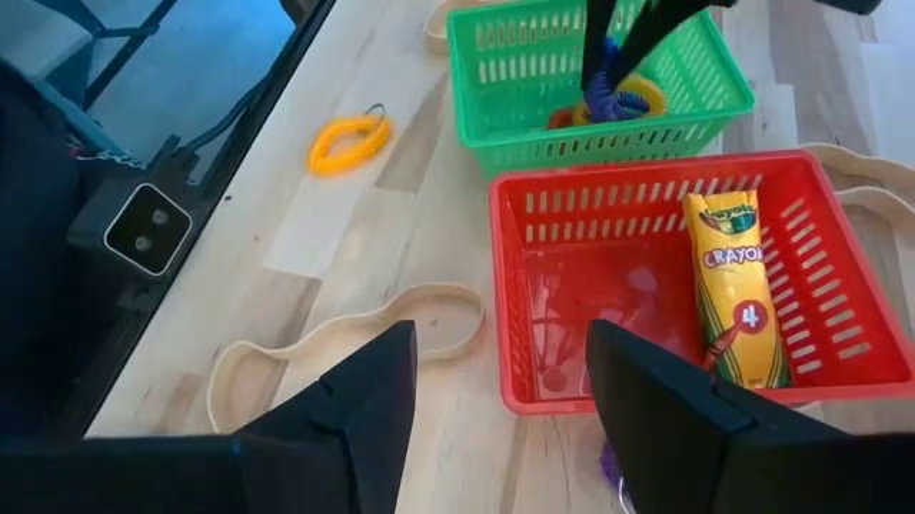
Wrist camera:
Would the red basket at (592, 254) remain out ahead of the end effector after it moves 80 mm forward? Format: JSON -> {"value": true}
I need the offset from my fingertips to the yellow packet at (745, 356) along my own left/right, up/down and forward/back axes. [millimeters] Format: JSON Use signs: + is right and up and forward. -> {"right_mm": 114, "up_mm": -59, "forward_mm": 82}
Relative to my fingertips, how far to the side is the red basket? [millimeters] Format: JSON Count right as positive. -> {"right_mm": 60}
